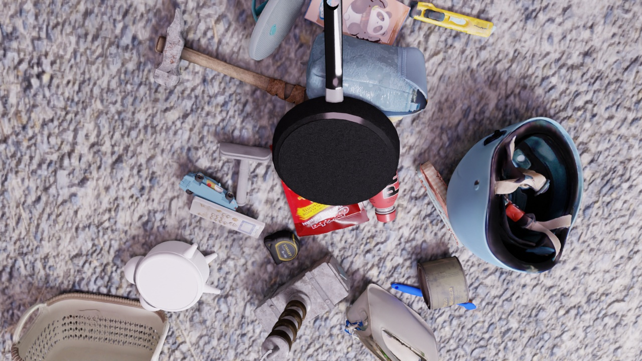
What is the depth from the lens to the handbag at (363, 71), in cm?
72.2
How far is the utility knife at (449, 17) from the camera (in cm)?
76.5
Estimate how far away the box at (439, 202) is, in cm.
85.1
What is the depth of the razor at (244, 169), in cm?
82.2
